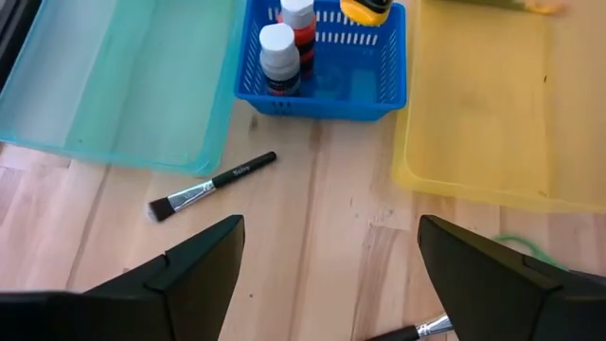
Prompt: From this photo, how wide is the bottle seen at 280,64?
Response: About 3.2 cm across.

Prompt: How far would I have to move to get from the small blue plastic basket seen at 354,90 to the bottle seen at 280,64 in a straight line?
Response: About 11.2 cm apart.

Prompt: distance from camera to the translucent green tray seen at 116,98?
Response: 33.3 cm or so.

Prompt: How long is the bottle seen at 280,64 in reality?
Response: I'd put the bottle seen at 280,64 at 6.2 cm.

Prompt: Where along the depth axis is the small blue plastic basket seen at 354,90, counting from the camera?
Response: The depth is 33.2 cm.

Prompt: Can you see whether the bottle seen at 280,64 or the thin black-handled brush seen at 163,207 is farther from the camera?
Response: The thin black-handled brush is the more distant one.

